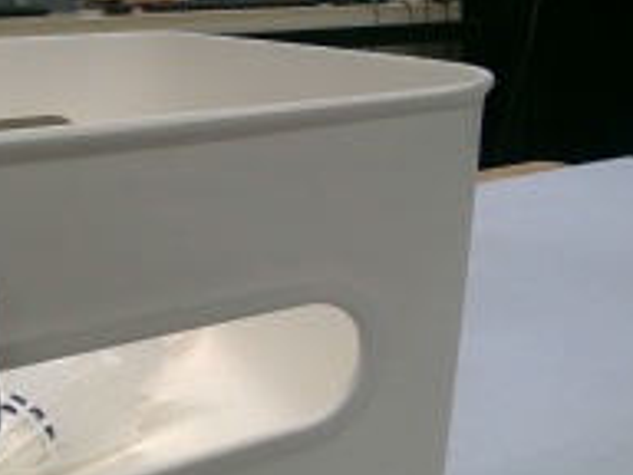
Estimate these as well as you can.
Let me know whether the spot at pixel [133, 453] is farther from the camera than 6.5 inches.

yep

Could you estimate how far the spot at pixel [466, 390] is from the camera?

12.5 inches

the camera and the spot at pixel [103, 404] less than 5.9 inches apart?

nope

Distance of the spot at pixel [212, 169] from the lens?

4.6 inches

Guess how far the spot at pixel [581, 77] is from the lens.

58.5 inches

Checking: how far is the spot at pixel [245, 31] from my camera right now?

57.5 inches

